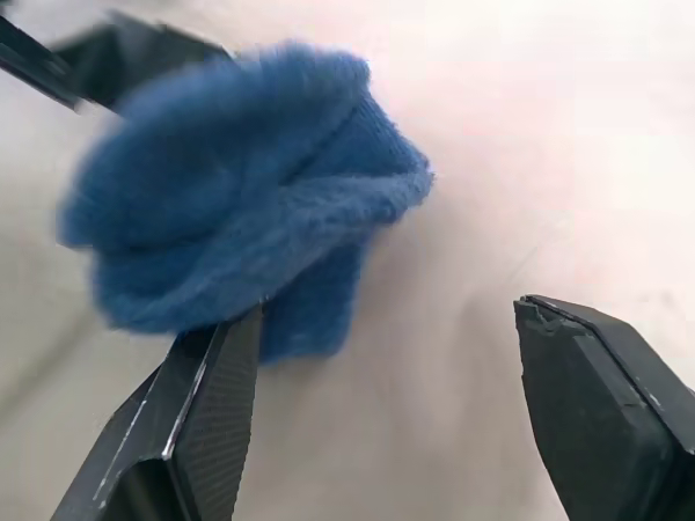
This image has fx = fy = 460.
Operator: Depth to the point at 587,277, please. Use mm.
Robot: 138 mm.
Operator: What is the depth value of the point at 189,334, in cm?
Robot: 7.6 cm.
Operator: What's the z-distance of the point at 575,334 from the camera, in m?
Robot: 0.075 m.
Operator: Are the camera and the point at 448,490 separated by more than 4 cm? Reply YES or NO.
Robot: YES.
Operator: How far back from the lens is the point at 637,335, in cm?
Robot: 7.2 cm.
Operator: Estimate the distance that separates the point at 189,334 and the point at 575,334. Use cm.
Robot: 6.4 cm.
